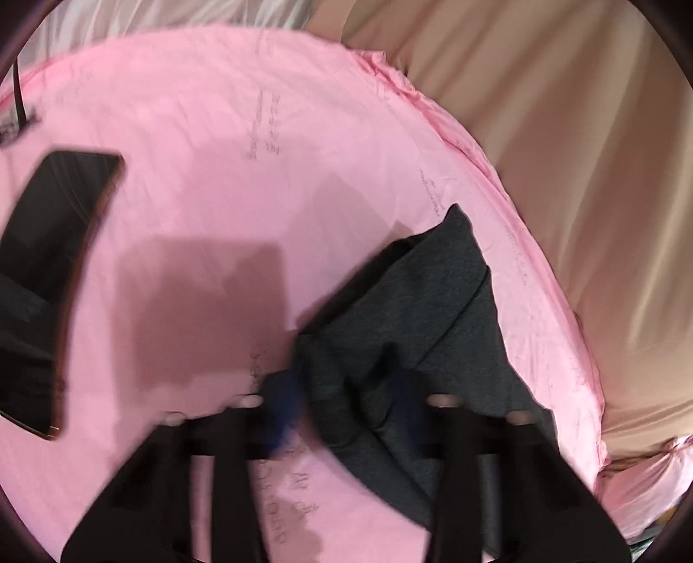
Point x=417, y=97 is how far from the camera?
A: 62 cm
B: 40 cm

B

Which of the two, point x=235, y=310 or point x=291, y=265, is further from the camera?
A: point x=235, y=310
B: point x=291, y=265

B

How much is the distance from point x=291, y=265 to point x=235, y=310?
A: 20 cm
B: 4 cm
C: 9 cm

B

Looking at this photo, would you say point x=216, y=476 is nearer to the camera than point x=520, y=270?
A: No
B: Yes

B

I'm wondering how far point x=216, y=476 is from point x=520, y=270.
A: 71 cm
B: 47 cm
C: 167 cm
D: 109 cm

B

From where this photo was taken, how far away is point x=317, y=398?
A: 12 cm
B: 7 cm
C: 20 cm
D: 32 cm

A

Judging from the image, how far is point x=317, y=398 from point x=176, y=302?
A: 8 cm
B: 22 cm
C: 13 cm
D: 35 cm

A

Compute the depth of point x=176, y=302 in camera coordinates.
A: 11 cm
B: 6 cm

A

